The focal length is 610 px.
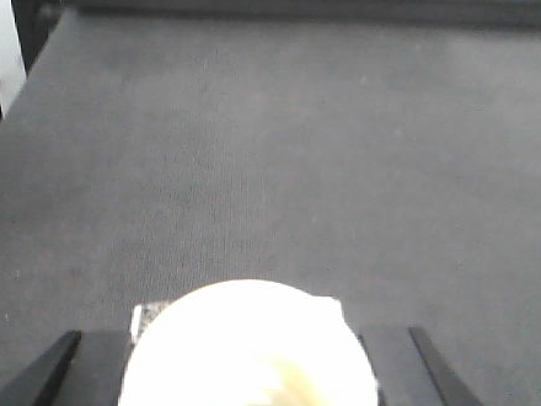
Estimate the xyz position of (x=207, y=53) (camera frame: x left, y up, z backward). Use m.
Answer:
(0.082, 0.195, -0.788)

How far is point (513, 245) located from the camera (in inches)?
20.98

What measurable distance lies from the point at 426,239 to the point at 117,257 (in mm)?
262

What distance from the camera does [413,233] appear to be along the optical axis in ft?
1.76

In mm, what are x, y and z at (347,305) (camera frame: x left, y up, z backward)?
(-58, -78, -468)

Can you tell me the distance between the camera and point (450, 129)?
0.67 m

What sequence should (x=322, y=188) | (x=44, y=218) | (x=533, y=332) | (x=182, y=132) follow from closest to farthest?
(x=533, y=332) < (x=44, y=218) < (x=322, y=188) < (x=182, y=132)

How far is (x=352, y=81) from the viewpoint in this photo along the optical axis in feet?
2.44

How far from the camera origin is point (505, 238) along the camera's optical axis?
54.0cm

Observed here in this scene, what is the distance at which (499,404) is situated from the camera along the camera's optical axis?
411 millimetres

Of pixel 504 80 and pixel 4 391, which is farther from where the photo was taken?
pixel 504 80

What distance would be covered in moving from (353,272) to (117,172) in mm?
247

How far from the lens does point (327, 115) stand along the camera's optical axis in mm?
685

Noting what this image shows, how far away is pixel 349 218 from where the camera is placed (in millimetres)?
548

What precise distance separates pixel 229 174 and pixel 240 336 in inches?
18.99

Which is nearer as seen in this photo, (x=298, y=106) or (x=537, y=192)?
(x=537, y=192)

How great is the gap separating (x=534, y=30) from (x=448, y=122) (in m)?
0.30
